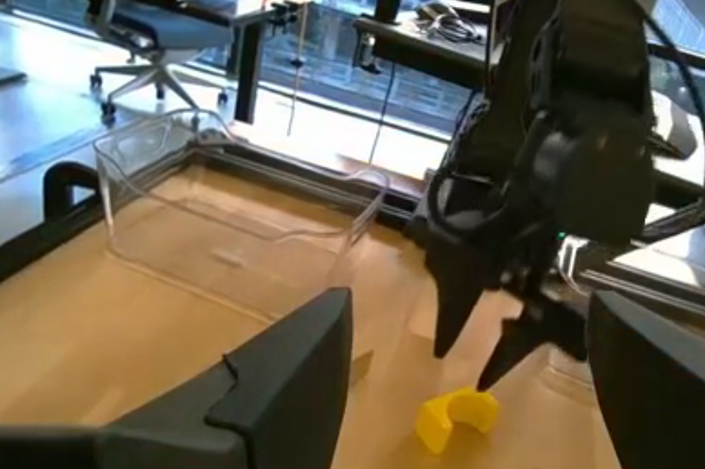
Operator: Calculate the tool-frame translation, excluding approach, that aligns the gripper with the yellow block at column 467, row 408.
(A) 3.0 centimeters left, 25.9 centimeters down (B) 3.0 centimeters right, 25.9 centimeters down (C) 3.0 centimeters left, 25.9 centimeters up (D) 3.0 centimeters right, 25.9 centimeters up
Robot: B
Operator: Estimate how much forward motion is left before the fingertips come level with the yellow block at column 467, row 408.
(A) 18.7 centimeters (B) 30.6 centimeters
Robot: B
